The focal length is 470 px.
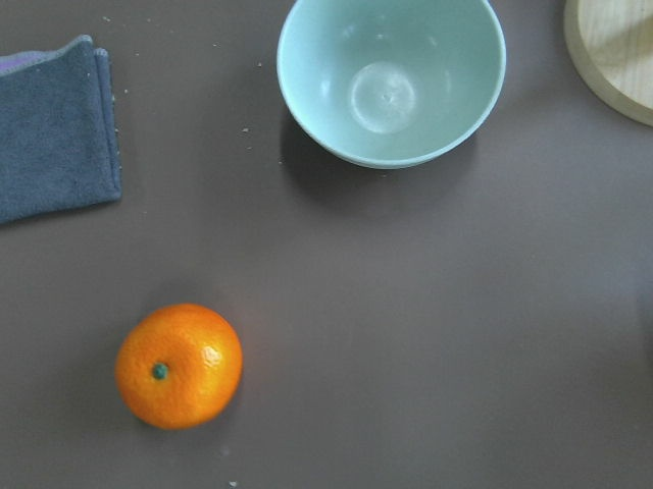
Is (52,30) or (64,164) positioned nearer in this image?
(64,164)

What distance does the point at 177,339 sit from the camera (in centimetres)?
26.5

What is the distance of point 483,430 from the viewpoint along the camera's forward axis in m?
0.296

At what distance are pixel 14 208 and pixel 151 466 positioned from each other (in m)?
0.200

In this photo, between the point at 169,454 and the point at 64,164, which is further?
the point at 64,164

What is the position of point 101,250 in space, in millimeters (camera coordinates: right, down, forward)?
(-159, 5, 332)

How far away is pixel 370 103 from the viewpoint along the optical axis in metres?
0.325

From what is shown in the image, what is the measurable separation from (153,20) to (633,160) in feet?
1.167

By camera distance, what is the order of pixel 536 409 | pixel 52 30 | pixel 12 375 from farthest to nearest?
pixel 52 30 > pixel 12 375 > pixel 536 409

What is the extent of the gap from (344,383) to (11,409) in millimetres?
227

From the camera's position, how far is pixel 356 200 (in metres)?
0.324

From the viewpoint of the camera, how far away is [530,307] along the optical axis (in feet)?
0.999

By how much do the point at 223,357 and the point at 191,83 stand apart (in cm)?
20.1

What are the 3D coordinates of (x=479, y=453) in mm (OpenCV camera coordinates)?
(94, 132, 294)

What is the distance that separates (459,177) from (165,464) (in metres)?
0.272

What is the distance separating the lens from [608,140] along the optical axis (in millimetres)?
316

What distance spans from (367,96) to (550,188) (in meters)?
0.138

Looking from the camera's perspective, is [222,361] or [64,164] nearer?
[222,361]

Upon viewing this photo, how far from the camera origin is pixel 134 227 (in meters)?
0.333

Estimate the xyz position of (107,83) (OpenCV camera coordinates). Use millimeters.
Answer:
(-162, -118, 346)

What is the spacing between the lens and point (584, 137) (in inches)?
12.51

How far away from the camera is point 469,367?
30.2 cm

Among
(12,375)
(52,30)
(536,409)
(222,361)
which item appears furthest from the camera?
(52,30)
